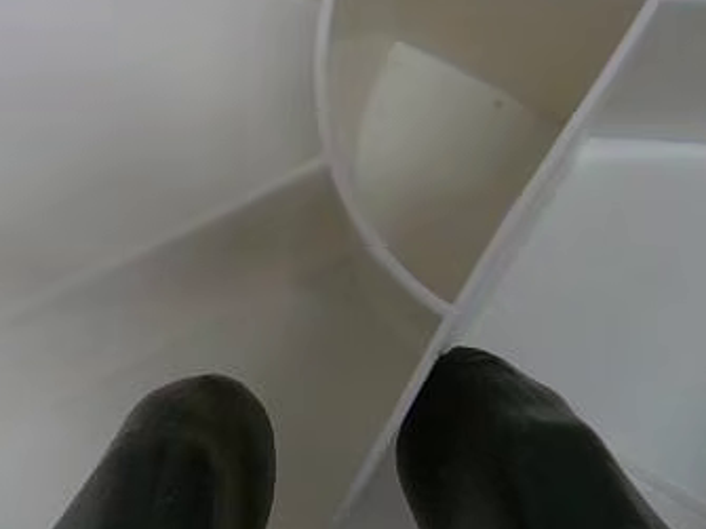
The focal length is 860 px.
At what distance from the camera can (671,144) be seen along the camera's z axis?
13.3 cm

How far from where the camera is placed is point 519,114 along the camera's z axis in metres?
0.137

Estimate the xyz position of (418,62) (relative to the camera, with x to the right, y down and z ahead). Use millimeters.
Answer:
(10, -33, 148)

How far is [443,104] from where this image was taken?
144 mm

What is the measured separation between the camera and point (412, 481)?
0.313 feet

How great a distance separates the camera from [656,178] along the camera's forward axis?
0.436 feet

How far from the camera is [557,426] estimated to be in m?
0.076

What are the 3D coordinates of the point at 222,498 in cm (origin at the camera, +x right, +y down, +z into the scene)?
(-1.1, 2.0, 7.1)

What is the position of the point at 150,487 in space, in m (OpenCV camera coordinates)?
(-0.016, 0.018, 0.067)

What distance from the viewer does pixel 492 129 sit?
13.9 cm

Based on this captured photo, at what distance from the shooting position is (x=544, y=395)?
0.083m

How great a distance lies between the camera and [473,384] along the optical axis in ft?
0.284
